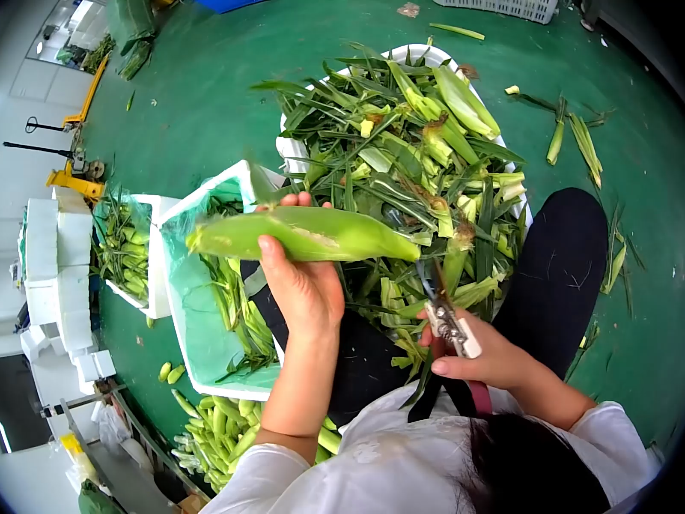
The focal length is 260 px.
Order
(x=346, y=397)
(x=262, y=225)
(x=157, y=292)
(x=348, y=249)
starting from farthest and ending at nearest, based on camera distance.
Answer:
(x=157, y=292) → (x=346, y=397) → (x=348, y=249) → (x=262, y=225)

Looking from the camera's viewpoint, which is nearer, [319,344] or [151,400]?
[319,344]

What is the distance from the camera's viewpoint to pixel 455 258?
0.400 m

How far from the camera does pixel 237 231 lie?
0.228 meters

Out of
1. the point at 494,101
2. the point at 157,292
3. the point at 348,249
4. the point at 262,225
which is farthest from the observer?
the point at 157,292

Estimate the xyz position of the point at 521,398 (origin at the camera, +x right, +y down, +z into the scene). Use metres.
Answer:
(0.204, 0.157, 0.212)

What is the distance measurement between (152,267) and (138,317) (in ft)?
3.486

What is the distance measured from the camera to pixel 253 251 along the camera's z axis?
0.763ft

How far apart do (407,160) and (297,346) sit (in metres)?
0.357

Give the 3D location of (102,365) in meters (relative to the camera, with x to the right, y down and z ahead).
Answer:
(-2.419, 1.142, 1.655)

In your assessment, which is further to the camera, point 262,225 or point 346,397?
point 346,397

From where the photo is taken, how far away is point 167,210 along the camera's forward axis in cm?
71.1

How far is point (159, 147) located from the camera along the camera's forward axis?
1233mm

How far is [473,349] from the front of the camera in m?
0.219

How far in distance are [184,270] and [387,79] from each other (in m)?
0.818

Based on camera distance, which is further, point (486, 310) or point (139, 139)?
point (139, 139)

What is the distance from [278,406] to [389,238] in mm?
258

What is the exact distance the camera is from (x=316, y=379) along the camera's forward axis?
290 millimetres

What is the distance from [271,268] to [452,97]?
1.470 ft

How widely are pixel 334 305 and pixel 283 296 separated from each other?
60 mm

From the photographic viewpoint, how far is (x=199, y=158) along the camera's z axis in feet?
3.547

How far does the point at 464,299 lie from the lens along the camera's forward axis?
42.2 cm

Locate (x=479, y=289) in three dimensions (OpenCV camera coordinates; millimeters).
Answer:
(236, 56, 406)
